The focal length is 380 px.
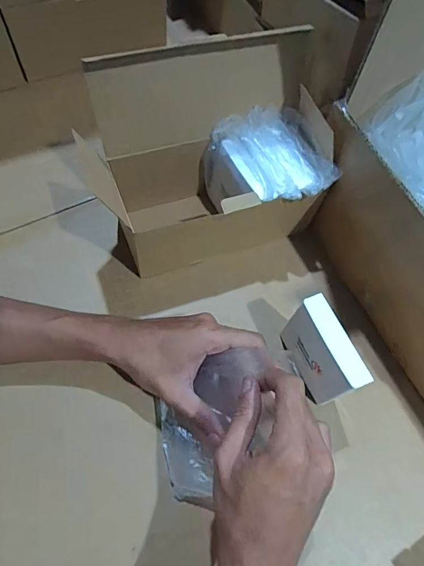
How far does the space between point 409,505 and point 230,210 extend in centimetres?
32.4

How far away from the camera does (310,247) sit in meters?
0.478

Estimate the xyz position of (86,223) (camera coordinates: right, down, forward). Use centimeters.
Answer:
(-14.8, -7.0, 45.0)

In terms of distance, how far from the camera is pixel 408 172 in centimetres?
32.5

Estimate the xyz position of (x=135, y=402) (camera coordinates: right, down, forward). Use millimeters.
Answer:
(-75, 117, 372)

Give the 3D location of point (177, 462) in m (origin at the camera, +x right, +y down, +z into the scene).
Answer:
(-0.030, 0.159, 0.339)

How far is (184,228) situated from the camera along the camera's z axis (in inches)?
14.80

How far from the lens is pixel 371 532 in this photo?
0.345 m

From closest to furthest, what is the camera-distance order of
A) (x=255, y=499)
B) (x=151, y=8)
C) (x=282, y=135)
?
1. (x=255, y=499)
2. (x=282, y=135)
3. (x=151, y=8)

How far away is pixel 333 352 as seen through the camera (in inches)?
12.91

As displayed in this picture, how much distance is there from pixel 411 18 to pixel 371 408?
0.348 m

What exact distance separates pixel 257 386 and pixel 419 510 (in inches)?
8.67

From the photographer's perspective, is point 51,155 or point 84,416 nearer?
point 84,416

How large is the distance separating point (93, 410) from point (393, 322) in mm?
316

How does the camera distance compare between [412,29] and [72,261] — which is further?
[72,261]

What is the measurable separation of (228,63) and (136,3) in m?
0.275

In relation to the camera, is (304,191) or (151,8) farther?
(151,8)

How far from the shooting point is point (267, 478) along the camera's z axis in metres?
0.234

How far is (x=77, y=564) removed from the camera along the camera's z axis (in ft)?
1.047

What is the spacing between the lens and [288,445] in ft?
0.784

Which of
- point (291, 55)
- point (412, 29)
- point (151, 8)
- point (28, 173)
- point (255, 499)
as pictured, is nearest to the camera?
point (255, 499)

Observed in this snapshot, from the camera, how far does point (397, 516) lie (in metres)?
0.354

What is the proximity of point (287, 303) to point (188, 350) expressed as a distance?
153mm
